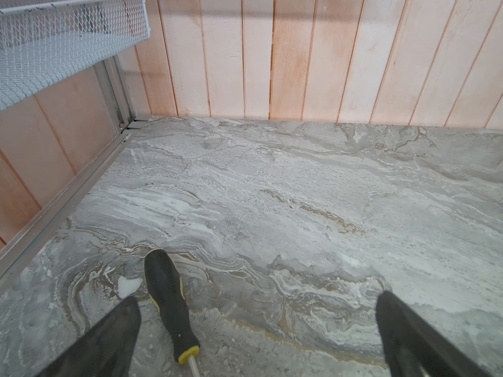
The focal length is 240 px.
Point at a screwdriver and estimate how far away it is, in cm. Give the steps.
Pixel: (169, 305)
Endpoints: (161, 318), (188, 310)
Size in the image = sqrt((188 - 161)^2 + (318 - 310)^2) = 28 px
True size: about 2.0 cm
Distance from the camera = focal length * true size / size in the image = 240 * 2.0 / 28 = 17.1 cm
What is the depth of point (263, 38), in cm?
41.1
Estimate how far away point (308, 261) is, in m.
0.229
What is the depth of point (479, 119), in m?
0.468
